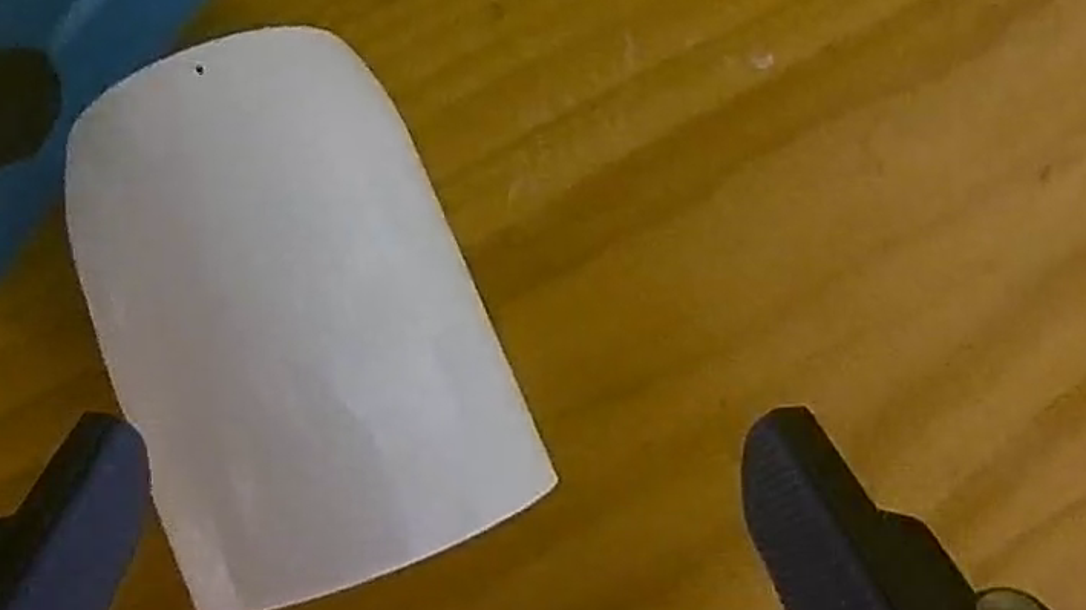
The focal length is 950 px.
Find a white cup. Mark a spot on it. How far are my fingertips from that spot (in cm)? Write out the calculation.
Where the fingertips would meet: pixel (459, 433), depth ≈ 12.9 cm
White cup: pixel (294, 331), depth ≈ 13.6 cm
Forward = object depth − fingertip depth = 13.6 − 12.9 = 0.7 cm
Right of the fingertips ≈ -2.4 cm
Down from the fingertips ≈ -1.3 cm
Straight-line distance = √(forward² + right² + down²) = √(0.7² + (-2.4)² + (-1.3)²) = 2.8 cm
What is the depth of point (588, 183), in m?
0.187
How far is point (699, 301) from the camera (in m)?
0.180
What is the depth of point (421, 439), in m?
0.135
